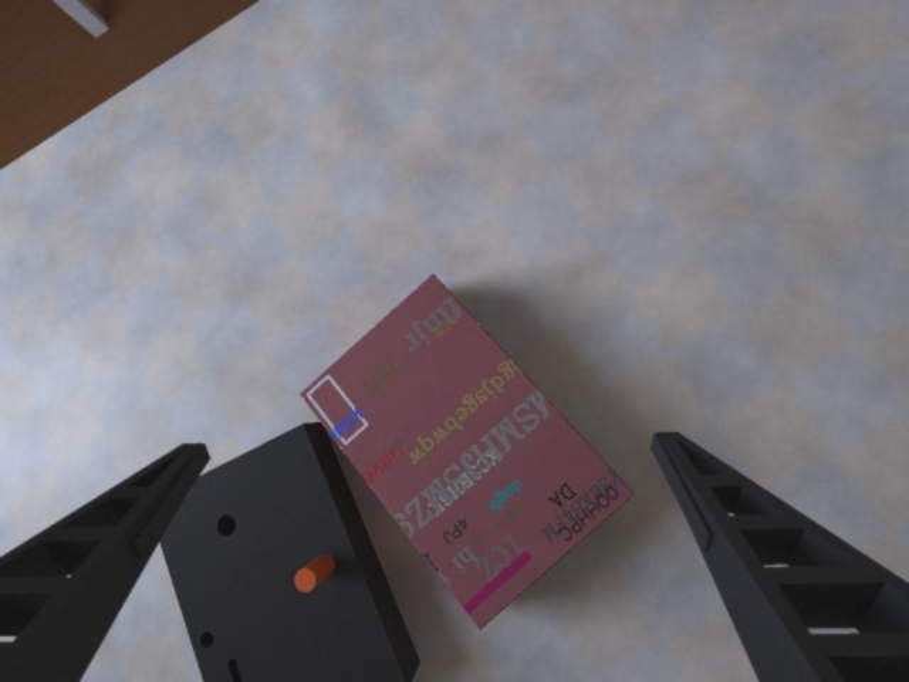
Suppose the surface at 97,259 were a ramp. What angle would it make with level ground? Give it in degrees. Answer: 0
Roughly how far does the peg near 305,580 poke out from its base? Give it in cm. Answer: 2.5
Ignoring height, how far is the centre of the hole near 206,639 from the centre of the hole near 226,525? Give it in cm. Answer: 6.4
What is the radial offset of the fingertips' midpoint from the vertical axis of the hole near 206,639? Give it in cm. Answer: 21.0
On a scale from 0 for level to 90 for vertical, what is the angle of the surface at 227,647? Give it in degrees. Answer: 0
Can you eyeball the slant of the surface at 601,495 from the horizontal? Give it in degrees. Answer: 0
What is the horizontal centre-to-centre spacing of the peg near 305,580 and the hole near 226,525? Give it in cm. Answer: 6.7
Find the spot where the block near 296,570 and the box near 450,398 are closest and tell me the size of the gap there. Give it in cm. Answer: 1.1
